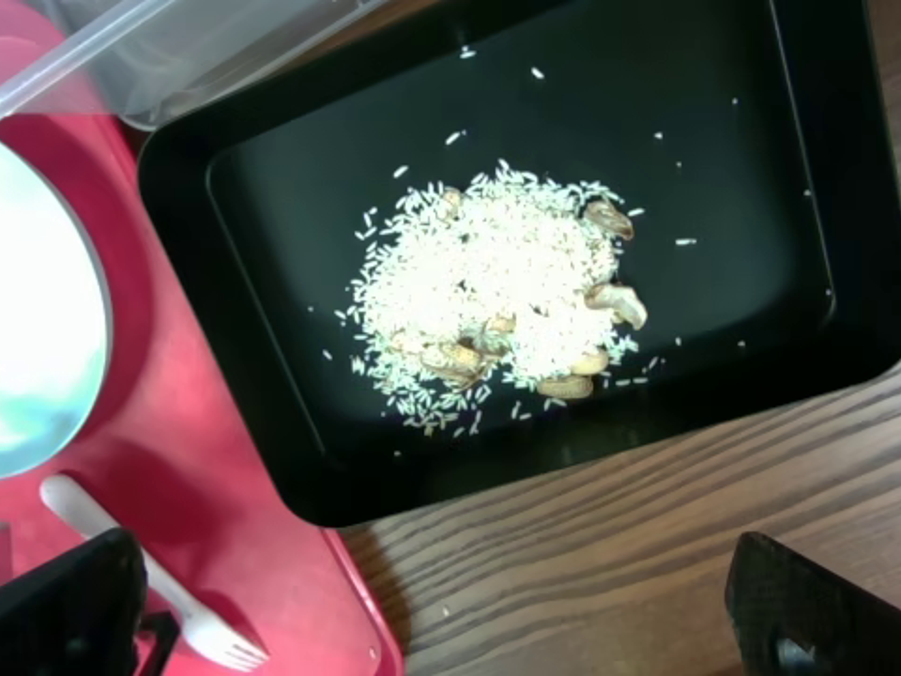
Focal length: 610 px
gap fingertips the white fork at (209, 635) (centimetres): 30.7
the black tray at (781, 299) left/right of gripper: right
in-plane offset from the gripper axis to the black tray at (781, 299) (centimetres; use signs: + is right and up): [15.0, -2.4]
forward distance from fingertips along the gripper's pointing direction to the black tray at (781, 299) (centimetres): 17.7
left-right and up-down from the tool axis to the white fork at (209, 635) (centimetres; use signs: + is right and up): [-12.8, -22.3]
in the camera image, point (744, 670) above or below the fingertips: below
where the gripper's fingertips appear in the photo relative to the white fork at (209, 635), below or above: above
